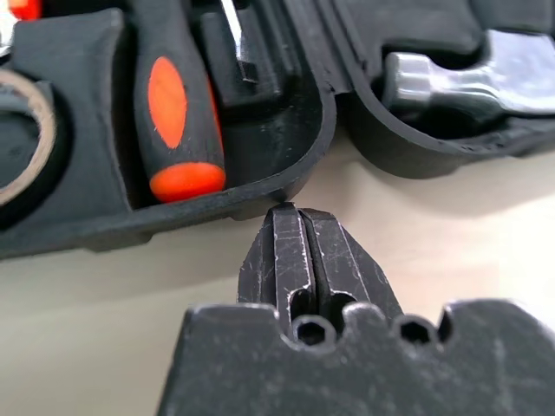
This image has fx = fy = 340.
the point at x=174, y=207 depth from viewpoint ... 91 millimeters.
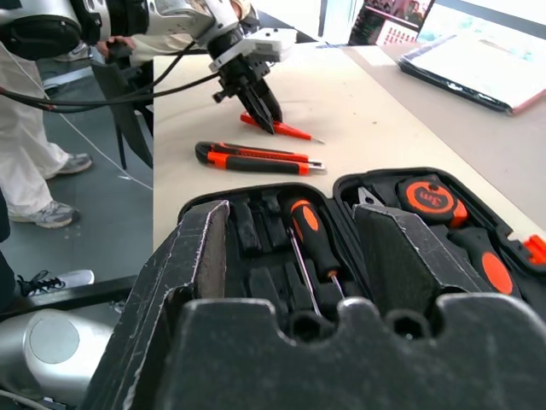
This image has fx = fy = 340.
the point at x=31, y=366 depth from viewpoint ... 337 millimeters.
